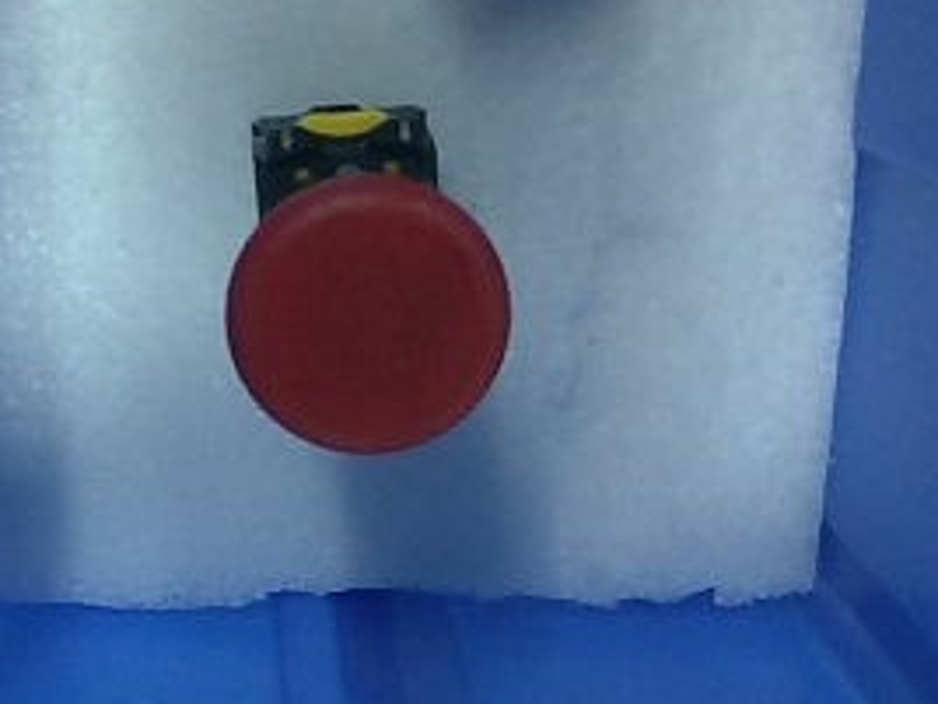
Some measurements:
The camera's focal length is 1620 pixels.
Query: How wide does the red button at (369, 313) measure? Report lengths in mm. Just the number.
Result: 37
